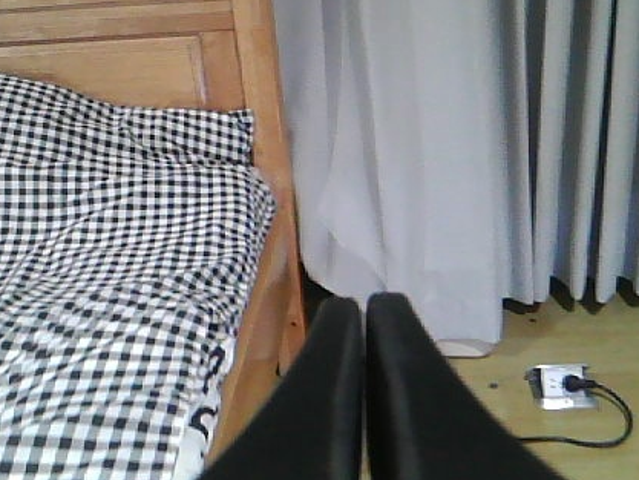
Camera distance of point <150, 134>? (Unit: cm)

132 cm or so.

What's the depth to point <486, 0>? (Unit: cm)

Looks like 134 cm.

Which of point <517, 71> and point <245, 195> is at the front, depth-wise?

Point <245, 195> is the nearer one.

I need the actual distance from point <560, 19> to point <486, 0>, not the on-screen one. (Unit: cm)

That's roughly 19 cm.

